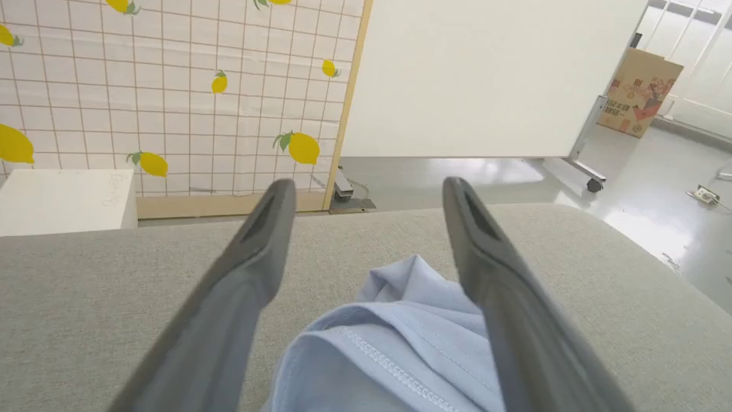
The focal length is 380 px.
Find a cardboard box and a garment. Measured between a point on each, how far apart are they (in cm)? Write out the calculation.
Cardboard box: pixel (648, 74), depth ~ 234.3 cm
Garment: pixel (387, 380), depth ~ 18.0 cm
Offset in the image plane ~ 197.5 cm
Depth offset = 234.3 - 18.0 = 216.3 cm
Straight-line distance = sqrt(offset in the image plane**2 + depth offset**2) = sqrt(197.5**2 + 216.3**2) = 292.9 cm
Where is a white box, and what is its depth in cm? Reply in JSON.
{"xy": [51, 201], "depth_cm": 69.2}
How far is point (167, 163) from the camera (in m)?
0.845
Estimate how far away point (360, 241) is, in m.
0.433
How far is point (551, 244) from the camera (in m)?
0.512
